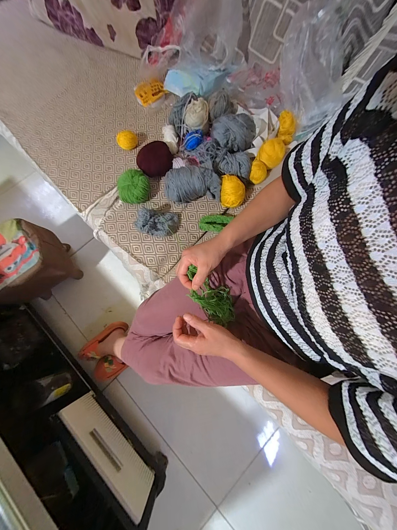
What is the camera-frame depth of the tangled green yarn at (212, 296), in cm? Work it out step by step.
Opposite edges: (188, 267), (233, 320)
Real size across the line of sight ≈ 14.3 cm
Apparent size = √((233 − 188)² + (320 − 267)²) = 70 px
Focal length ≈ 180 px
Depth = focal length × real size ÷ apparent size = 180 × 14.3 ÷ 70 = 36.8 cm
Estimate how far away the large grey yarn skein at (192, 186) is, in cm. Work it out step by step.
Opposite edges: (164, 186), (220, 181)
Real size across the line of sight ≈ 16.3 cm
Apparent size = √((220 − 164)² + (186 − 181)²) = 56 px
Depth = focal length × real size ÷ apparent size = 180 × 16.3 ÷ 56 = 52.4 cm
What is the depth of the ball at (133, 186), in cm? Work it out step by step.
Opposite edges: (133, 168), (133, 204)
Real size across the line of sight ≈ 10.5 cm
Apparent size = 204 − 168 = 36 px
Depth = focal length × real size ÷ apparent size = 180 × 10.5 ÷ 36 = 52.5 cm
